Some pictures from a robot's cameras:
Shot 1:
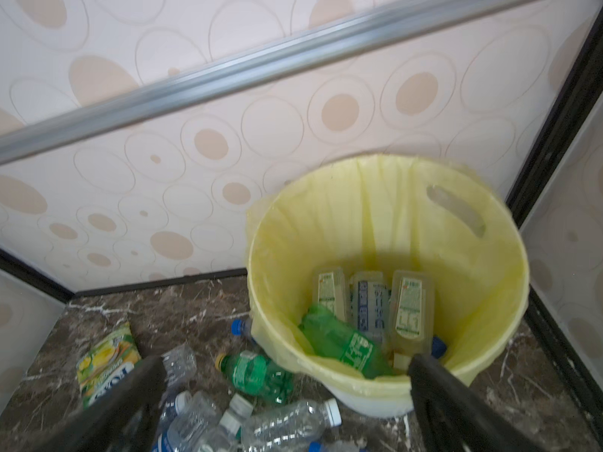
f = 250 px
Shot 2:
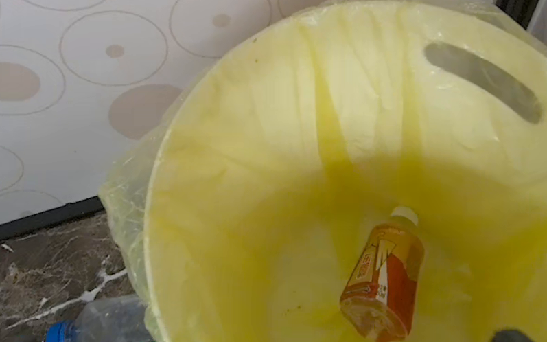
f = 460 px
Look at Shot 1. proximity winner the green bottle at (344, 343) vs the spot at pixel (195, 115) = The green bottle at (344, 343)
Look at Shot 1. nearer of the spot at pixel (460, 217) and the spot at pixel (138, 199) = The spot at pixel (460, 217)
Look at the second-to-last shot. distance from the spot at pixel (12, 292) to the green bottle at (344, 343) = 88.6 centimetres
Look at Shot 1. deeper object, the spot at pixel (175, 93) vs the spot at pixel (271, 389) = The spot at pixel (271, 389)
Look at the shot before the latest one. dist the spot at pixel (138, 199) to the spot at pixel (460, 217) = 57.7 centimetres
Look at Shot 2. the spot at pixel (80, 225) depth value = 61.2 centimetres
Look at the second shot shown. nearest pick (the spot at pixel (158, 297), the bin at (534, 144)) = The spot at pixel (158, 297)
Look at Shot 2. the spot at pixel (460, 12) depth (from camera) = 29.2 centimetres
